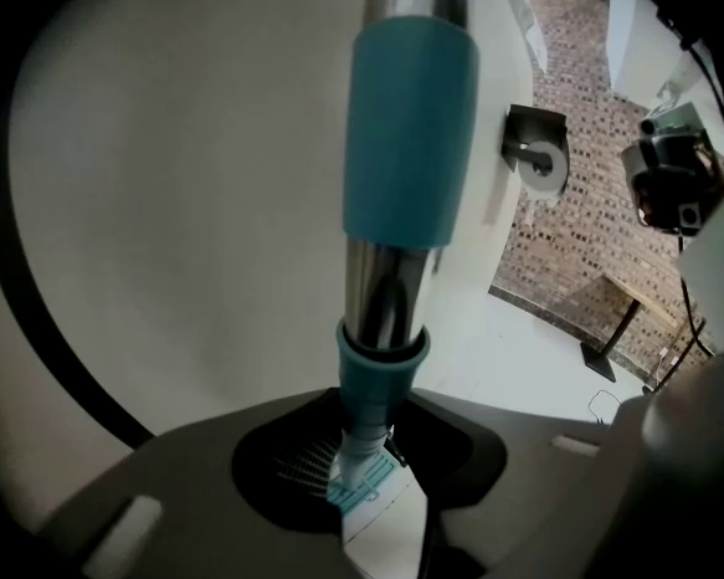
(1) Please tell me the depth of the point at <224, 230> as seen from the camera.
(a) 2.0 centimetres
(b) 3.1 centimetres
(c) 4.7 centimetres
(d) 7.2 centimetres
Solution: (d) 7.2 centimetres
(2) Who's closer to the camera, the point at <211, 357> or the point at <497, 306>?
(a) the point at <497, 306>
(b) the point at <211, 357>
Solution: (b) the point at <211, 357>
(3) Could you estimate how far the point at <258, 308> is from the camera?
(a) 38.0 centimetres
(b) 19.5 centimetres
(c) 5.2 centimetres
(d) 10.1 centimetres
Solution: (d) 10.1 centimetres
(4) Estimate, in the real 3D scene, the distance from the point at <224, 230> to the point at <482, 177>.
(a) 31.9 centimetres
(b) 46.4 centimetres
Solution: (a) 31.9 centimetres
